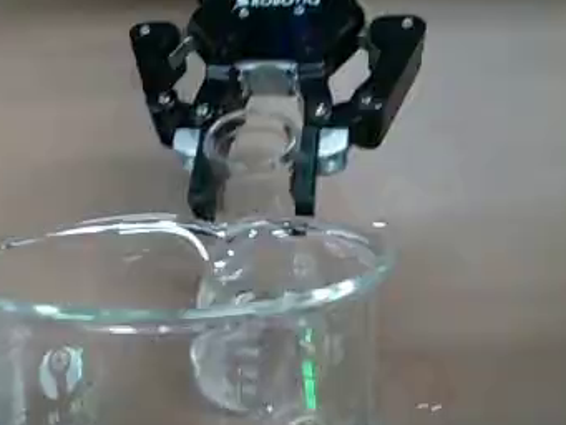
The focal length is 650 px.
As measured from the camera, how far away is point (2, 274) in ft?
0.897

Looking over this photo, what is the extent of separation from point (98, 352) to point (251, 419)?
0.049 meters

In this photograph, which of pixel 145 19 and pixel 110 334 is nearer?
pixel 110 334

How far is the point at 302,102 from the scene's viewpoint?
297 millimetres

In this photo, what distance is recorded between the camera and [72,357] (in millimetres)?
148

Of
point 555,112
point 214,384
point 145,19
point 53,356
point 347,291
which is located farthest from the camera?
point 145,19

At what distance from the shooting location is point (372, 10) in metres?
0.648

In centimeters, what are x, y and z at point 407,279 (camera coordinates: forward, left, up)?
(42.5, -7.9, -4.4)

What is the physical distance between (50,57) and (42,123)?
0.311 feet

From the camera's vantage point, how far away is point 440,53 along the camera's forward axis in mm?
600

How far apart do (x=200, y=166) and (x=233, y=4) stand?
0.254 ft

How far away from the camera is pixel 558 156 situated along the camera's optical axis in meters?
0.514

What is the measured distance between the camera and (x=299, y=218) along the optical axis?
30.1cm

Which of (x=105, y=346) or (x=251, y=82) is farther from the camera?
(x=251, y=82)

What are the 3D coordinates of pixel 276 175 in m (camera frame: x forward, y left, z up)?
(0.306, 0.004, 0.017)

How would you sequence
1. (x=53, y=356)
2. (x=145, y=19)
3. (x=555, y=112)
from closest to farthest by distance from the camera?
(x=53, y=356)
(x=555, y=112)
(x=145, y=19)

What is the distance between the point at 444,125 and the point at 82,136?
290 mm

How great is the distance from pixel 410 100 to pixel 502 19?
167mm

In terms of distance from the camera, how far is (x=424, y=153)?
509mm

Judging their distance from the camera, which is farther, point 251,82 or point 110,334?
point 251,82

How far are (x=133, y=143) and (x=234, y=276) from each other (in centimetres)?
30.9

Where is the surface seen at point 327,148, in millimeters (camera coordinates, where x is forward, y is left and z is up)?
(295, -20, 29)

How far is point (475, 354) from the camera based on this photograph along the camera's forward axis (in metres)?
0.390
